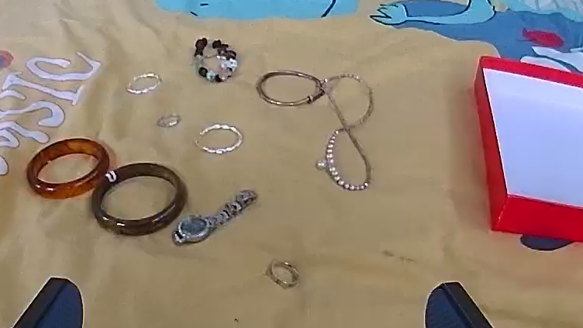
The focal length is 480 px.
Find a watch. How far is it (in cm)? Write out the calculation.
Location: (198, 226)
Opposite edges: (173, 238), (255, 199)
Size in the image = √((255 − 173)² + (238 − 199)²) = 91 px
Physical size ≈ 7.0 cm
Distance from the camera = focal length × physical size / size in the image = 480 × 7.0 / 91 = 36.9 cm
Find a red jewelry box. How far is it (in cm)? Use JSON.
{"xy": [581, 163], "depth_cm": 37.4}
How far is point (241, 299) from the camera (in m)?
0.29
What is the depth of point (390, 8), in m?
0.62
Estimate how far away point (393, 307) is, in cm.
28.4
